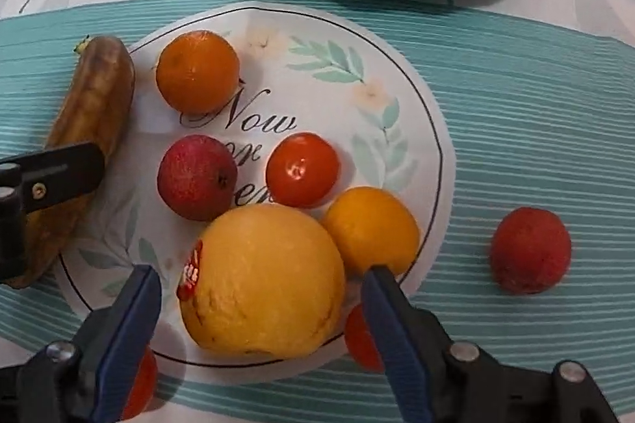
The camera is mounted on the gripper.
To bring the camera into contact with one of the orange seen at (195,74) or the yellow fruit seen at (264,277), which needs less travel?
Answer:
the yellow fruit
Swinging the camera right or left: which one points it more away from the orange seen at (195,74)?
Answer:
right
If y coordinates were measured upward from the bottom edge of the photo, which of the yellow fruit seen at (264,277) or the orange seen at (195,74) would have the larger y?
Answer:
the orange
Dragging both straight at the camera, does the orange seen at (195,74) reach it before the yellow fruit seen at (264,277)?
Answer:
no
